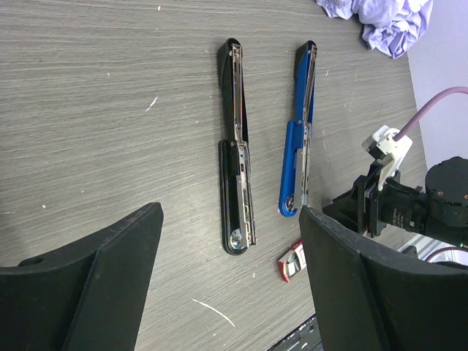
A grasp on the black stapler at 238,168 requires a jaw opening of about 0.041 meters.
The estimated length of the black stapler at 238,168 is 0.286 meters.
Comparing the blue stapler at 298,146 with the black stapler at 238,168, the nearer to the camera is the black stapler.
